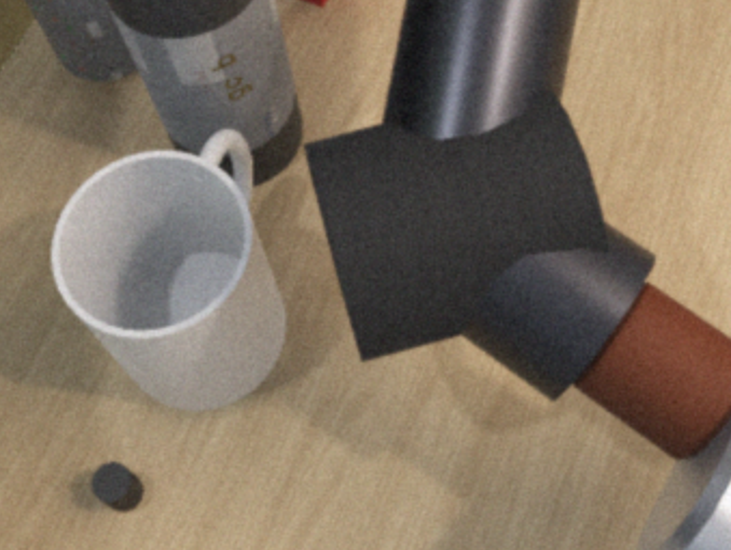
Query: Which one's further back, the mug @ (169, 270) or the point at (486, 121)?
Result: mug @ (169, 270)
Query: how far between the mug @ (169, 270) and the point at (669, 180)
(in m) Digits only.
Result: 0.276
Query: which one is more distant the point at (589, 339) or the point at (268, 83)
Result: point at (268, 83)
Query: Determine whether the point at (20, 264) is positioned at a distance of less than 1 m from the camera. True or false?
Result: True.
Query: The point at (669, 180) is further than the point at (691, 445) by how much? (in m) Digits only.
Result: 0.199
